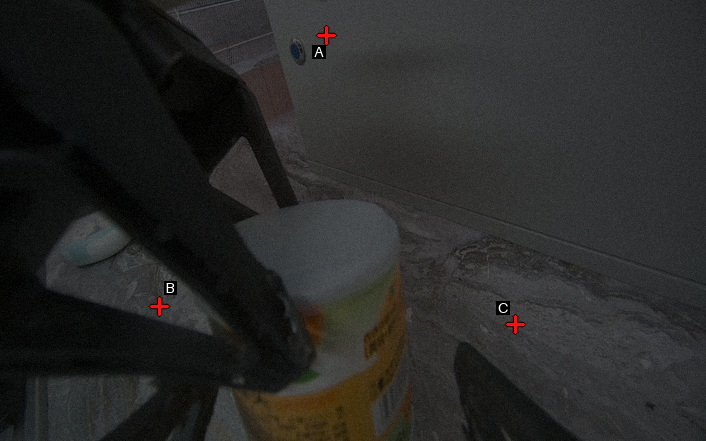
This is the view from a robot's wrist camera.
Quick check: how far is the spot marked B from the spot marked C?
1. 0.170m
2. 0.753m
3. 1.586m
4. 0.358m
4
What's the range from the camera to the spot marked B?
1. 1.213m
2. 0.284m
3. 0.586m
2
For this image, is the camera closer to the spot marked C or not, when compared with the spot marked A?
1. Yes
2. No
1
